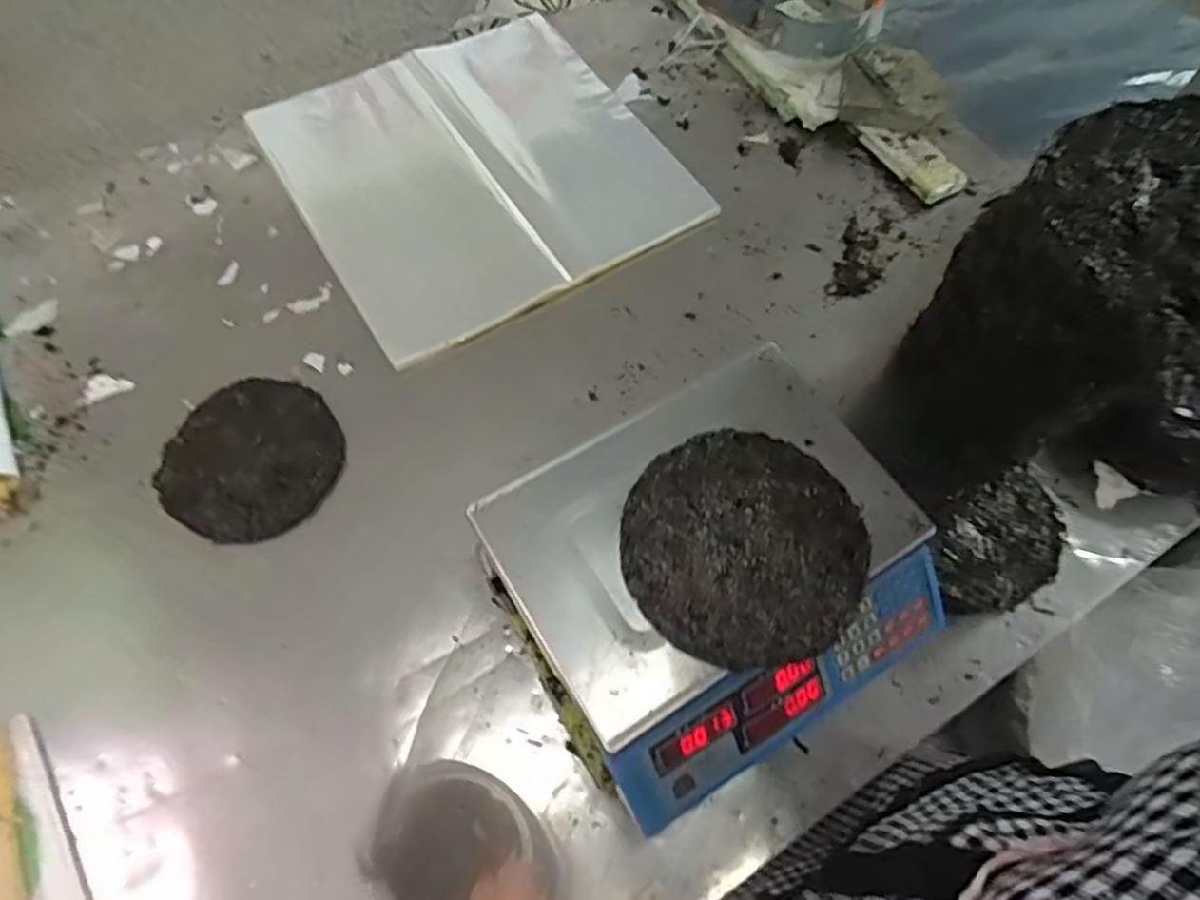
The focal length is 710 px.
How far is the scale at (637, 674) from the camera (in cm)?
61.7
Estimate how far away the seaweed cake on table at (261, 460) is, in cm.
79.3
